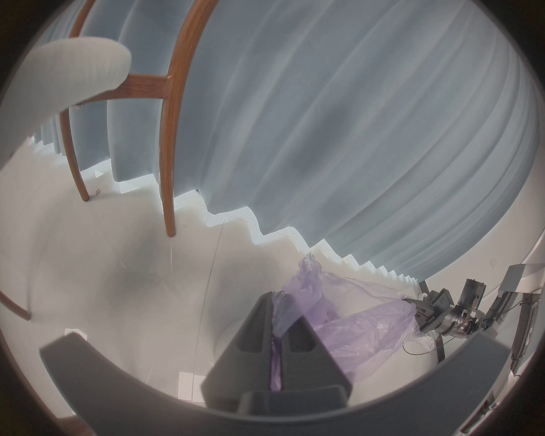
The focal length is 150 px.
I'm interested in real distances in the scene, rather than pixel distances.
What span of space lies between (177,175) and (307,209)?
1.520 feet

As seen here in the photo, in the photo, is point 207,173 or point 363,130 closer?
point 363,130

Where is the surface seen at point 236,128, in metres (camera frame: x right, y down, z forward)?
(-0.081, -0.199, 0.290)

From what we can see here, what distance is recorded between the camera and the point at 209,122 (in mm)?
327

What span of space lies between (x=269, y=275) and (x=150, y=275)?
360 mm

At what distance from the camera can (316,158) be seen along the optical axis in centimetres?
34.4

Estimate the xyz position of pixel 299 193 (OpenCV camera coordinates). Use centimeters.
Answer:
(7.3, -6.9, 39.8)

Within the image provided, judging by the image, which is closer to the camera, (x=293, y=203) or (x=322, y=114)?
(x=322, y=114)

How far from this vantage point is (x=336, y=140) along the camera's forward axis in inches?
11.74

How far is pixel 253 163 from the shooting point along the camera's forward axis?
38.7 cm

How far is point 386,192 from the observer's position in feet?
1.599

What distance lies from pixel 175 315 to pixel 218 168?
0.390 metres

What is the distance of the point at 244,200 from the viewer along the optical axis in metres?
0.524

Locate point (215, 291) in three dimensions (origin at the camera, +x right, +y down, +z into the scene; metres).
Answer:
(-0.157, 0.201, 0.366)

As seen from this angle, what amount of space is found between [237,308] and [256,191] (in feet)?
1.246

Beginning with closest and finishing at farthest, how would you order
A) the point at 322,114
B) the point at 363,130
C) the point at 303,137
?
the point at 363,130 → the point at 322,114 → the point at 303,137

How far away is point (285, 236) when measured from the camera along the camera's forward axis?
644 millimetres

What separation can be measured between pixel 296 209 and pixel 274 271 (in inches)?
9.00

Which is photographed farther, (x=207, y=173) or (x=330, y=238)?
(x=330, y=238)

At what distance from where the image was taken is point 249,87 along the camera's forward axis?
0.243 m

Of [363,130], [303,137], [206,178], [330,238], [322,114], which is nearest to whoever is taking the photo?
[363,130]

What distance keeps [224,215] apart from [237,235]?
94mm

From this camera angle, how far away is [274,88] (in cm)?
22.4
